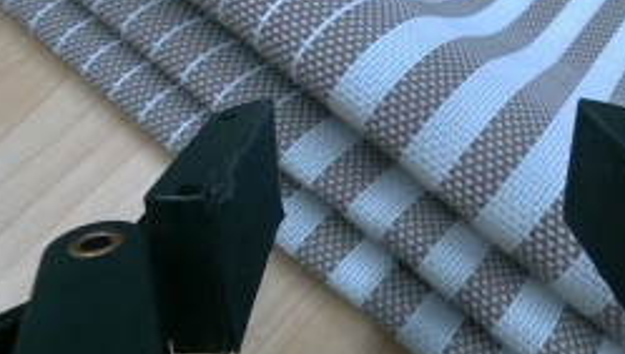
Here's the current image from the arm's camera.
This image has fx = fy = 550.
the surface at (417, 312) distance from lens = 0.138 metres
z offset the surface at (41, 79) from the surface at (84, 282) = 0.115 metres
larger camera distance the surface at (289, 234) or the surface at (571, 56) = the surface at (571, 56)
